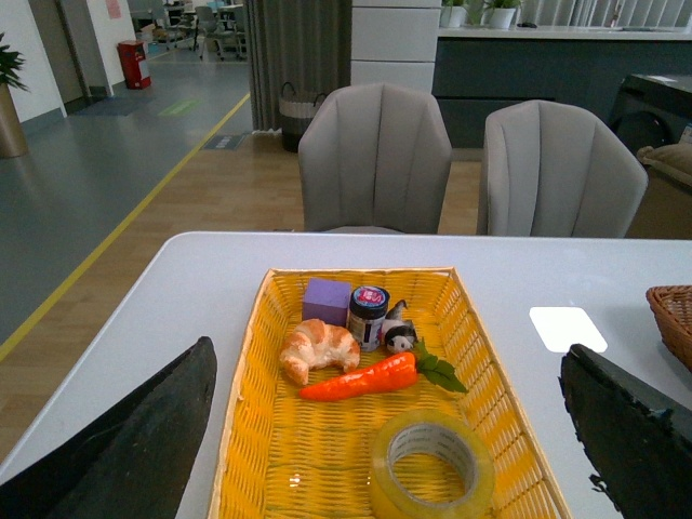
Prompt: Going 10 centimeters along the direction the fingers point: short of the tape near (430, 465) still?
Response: Yes.

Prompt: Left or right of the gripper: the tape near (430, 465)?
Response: The tape near (430, 465)? right.

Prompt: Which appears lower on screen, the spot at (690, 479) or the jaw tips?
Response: The spot at (690, 479) is lower in the picture.

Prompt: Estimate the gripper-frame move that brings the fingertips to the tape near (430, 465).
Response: Move 7.9 centimeters right, 32.9 centimeters down and 20.2 centimeters forward.

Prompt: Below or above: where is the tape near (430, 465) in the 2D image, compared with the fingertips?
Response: The tape near (430, 465) appears below the fingertips in the 2D image.

